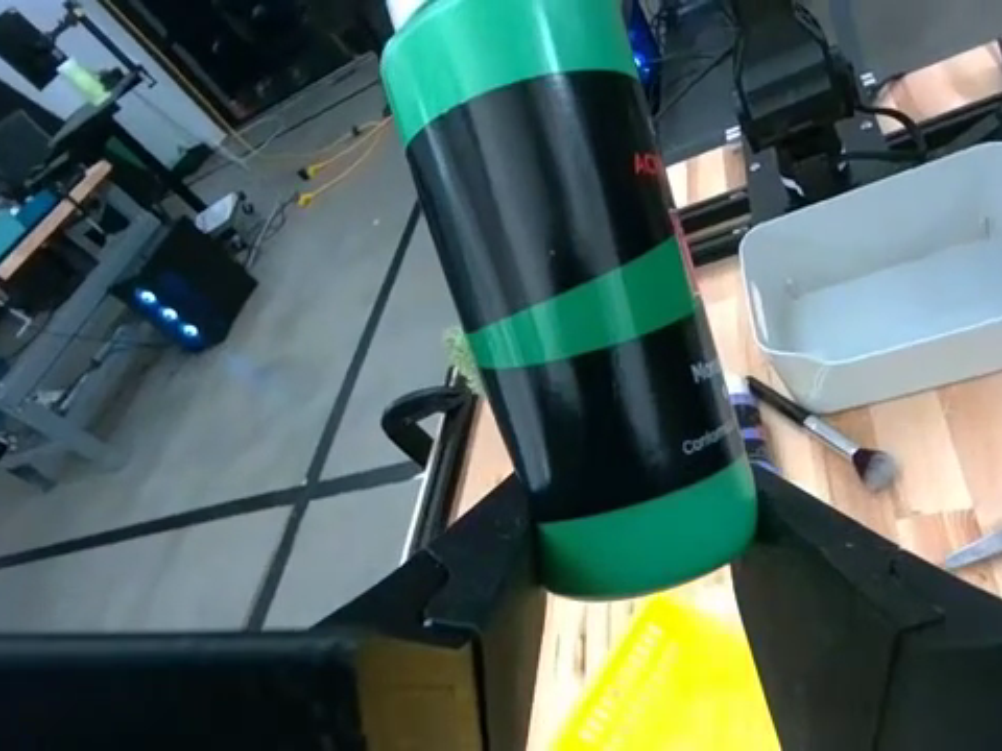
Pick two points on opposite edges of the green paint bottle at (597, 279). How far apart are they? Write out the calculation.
True size ≈ 3.0 cm
Edge pixels: (461, 318), (682, 256)
Apparent size = sqrt((682 - 461)^2 + (318 - 256)^2) = 230 px
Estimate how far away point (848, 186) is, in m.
0.560
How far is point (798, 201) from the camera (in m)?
0.582
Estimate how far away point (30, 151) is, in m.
3.387
